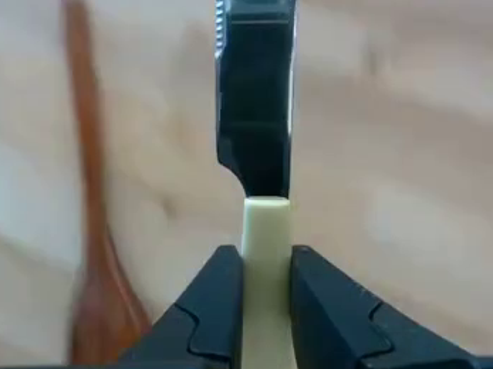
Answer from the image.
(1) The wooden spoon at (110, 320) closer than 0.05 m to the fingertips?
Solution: no
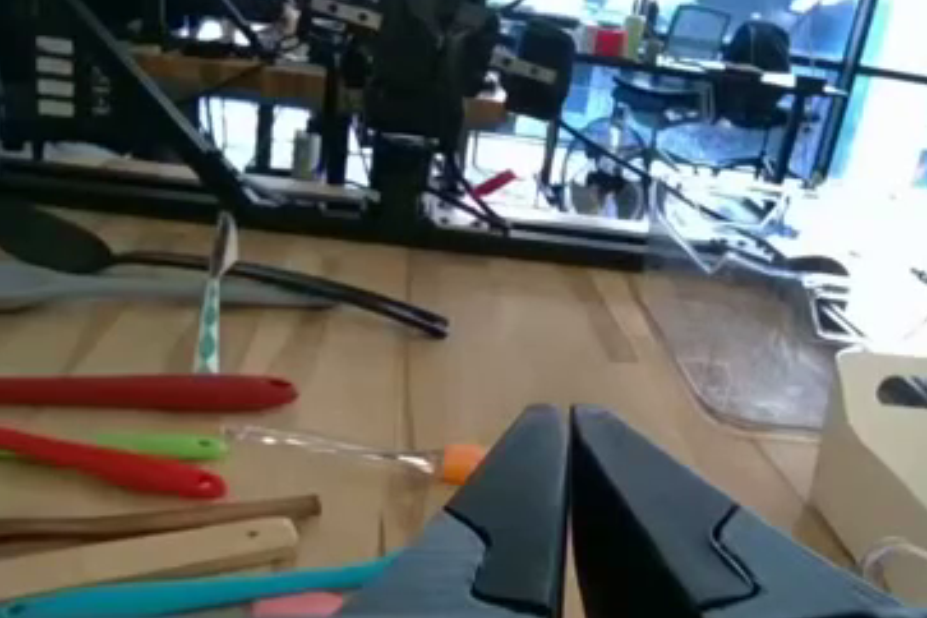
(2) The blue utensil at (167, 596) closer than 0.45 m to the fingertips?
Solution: yes
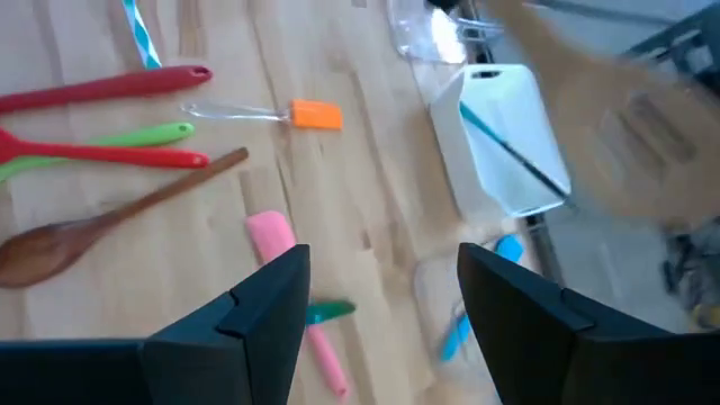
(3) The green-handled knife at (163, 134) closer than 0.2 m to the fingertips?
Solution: no
